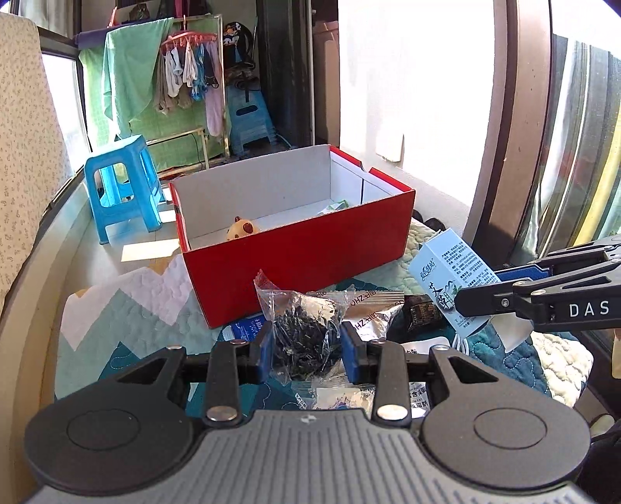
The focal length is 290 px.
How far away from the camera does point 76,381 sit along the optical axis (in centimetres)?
23.6

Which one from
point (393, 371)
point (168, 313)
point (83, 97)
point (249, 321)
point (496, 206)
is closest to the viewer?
point (393, 371)

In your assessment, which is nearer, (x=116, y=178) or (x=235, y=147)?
(x=116, y=178)

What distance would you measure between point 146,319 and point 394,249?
338 mm

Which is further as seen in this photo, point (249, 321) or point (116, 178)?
point (116, 178)

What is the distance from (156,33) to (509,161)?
6.097 ft

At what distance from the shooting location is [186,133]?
158.6cm

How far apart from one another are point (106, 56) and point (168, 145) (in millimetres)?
783

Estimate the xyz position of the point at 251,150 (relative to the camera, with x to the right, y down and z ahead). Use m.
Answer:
(-0.425, -0.827, 2.101)

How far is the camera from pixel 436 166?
792 mm

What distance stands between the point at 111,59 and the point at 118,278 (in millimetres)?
1560

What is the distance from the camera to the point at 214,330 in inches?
12.26

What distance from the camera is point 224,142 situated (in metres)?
1.823

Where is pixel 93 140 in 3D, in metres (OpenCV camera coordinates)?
(-1.490, -0.816, 1.498)

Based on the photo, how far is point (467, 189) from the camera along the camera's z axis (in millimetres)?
711

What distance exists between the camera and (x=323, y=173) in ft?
1.657

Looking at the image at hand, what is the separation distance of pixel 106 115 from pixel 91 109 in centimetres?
29.8

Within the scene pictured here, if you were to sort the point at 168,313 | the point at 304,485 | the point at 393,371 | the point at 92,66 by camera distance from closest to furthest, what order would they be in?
the point at 304,485, the point at 393,371, the point at 168,313, the point at 92,66

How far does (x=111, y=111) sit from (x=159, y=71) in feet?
1.216

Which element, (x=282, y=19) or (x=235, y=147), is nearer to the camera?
(x=282, y=19)

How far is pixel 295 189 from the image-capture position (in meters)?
0.497

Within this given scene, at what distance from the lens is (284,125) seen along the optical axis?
1948mm

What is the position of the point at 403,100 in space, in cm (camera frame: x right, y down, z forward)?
(31.4, -51.5, 81.2)
